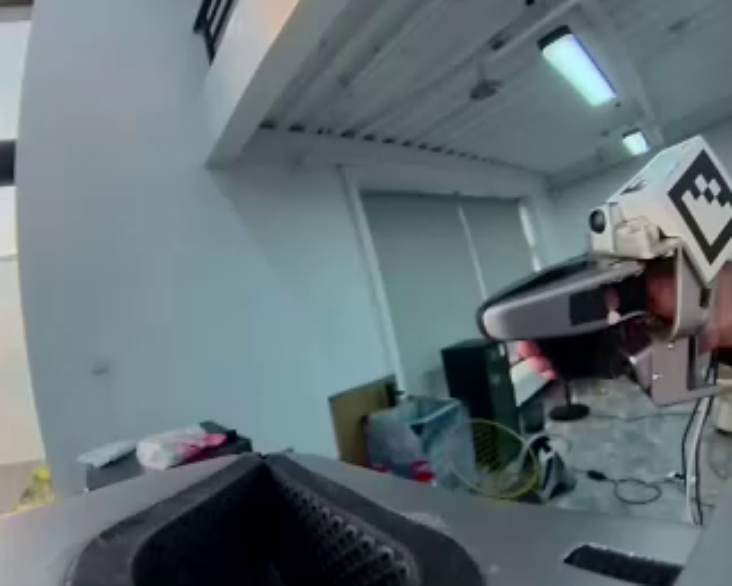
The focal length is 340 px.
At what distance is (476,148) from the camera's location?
3851 mm

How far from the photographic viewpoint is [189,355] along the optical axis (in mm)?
1728

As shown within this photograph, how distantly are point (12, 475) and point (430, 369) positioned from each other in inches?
130.74

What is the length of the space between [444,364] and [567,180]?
462.8 centimetres

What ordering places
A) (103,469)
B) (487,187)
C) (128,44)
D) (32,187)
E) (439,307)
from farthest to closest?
(487,187), (439,307), (128,44), (32,187), (103,469)

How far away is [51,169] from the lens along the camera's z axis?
51.72 inches

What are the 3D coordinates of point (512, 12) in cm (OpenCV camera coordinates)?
(94.5, -155.6, 169.1)

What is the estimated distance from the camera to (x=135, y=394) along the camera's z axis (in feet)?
4.872

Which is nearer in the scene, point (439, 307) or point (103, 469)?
point (103, 469)

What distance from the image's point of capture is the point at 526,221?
18.143 feet

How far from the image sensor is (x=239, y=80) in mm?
1461

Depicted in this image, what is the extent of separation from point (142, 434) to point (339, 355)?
4.615 feet

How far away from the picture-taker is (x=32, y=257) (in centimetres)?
120.9

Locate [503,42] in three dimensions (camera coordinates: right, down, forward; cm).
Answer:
(95.6, -153.4, 193.9)

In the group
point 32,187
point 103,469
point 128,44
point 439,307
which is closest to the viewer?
point 103,469

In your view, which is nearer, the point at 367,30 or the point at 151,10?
the point at 367,30

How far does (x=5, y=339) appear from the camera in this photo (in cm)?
126.0

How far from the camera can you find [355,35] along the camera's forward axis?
5.323 feet

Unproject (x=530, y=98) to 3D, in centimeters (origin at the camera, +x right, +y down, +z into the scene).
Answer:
(155.3, -167.8, 289.2)

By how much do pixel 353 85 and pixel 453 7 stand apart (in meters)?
0.771

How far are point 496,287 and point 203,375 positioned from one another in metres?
3.706

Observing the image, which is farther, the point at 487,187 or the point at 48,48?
the point at 487,187

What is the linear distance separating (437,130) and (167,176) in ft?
8.004
